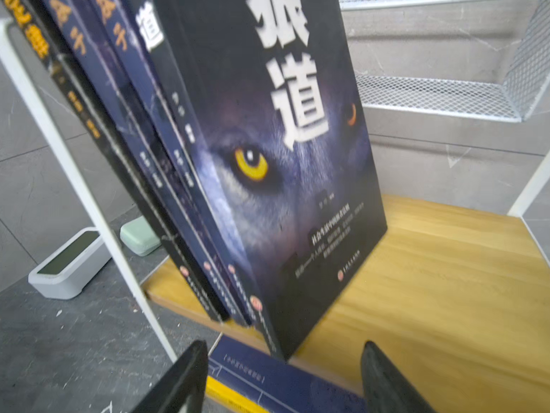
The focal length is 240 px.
**Question:** Determine the lateral and vertical displacement of the end effector required to align it with the larger black book at (259, 60) in the end effector's frame. No need to be exact.
**Answer:** left: 1 cm / up: 10 cm

**Question:** Left or right of the claw is the navy book at (302, 399)?
**Answer:** right

**Question:** Measure how far the blue book at (121, 30) is from the gripper's fingertips. No need to be exact.
**Answer:** 12 cm

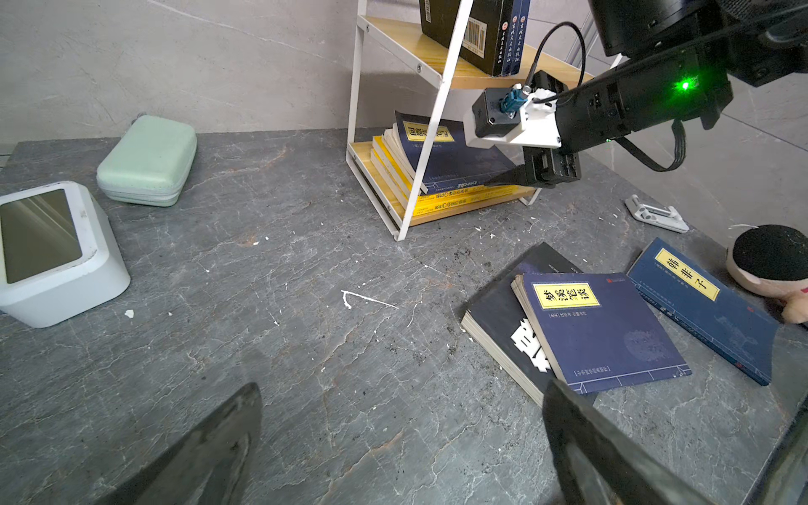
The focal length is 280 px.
**Question:** Determine the lateral and vertical displacement of the end effector required to align it with the pale green case at (144, 171) in the end effector's frame. No need to be exact.
**Answer:** left: 31 cm / up: 0 cm

**Question:** Left or right of the claw is the larger black book at (495, 320)?
**Answer:** right

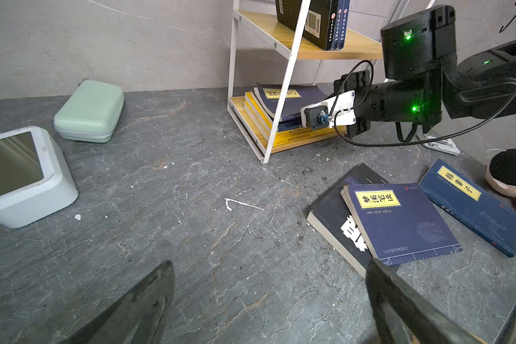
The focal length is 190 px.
**Question:** Determine the lateral and vertical displacement of the end effector required to align it with the pale green case at (86, 118) in the end effector's frame. No need to be exact.
**Answer:** left: 32 cm / up: 0 cm

